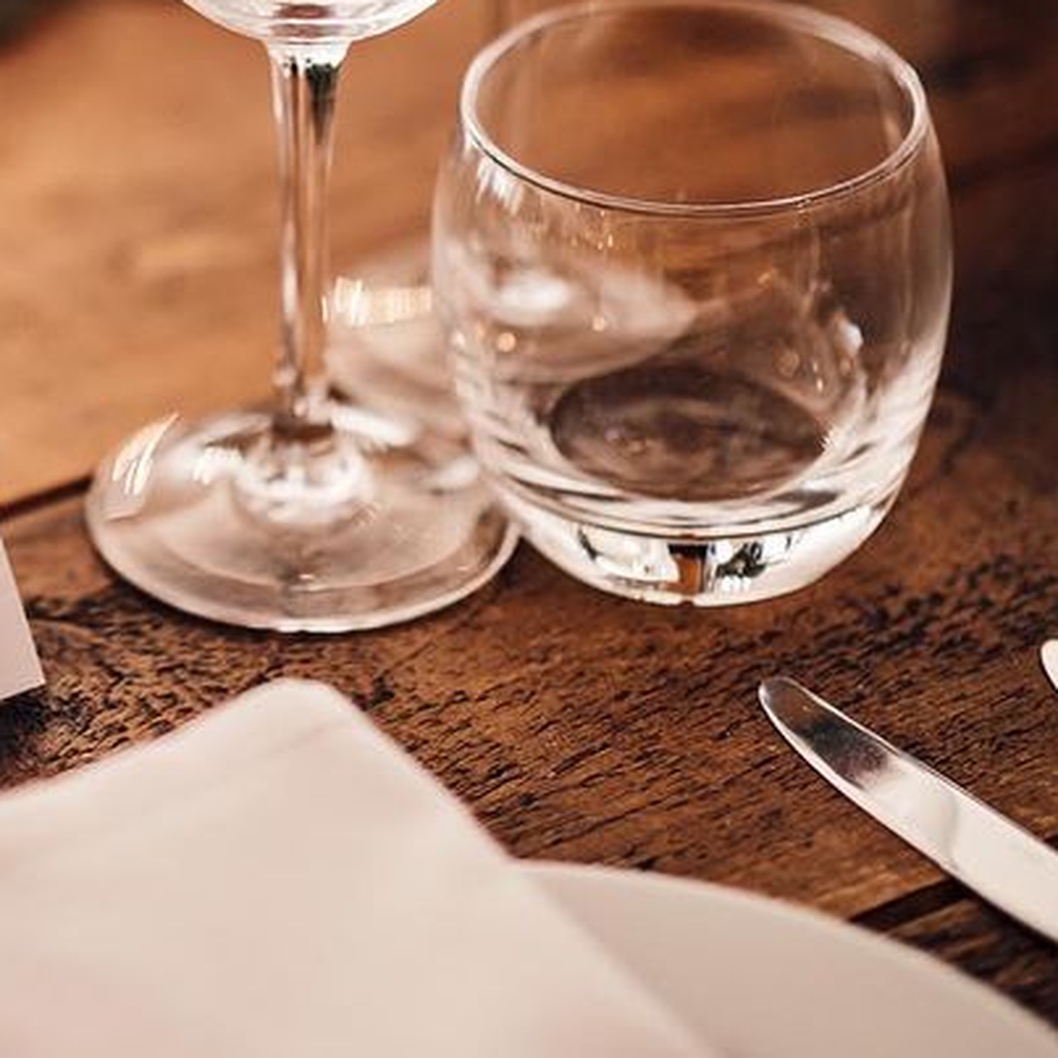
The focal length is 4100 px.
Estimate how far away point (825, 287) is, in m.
0.636
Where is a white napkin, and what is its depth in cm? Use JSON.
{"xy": [224, 912], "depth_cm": 55.9}
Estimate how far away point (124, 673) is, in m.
0.657
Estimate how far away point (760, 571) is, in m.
0.657
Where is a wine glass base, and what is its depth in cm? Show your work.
Position in the image: (297, 531)
Edge pixels: (87, 515), (513, 536)
Apparent size = sqrt((513 - 87)^2 + (536 - 515)^2) = 427 px
Physical size: about 7.1 cm
Distance = focal length * physical size / apparent size = 4100 * 7.1 / 427 = 68.2 cm
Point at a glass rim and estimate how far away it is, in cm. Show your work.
Position in the image: (736, 9)
Edge pixels: (458, 98), (930, 108)
Apparent size = sqrt((930 - 458)^2 + (108 - 98)^2) = 472 px
Physical size: about 7.8 cm
Distance = focal length * physical size / apparent size = 4100 * 7.8 / 472 = 67.8 cm
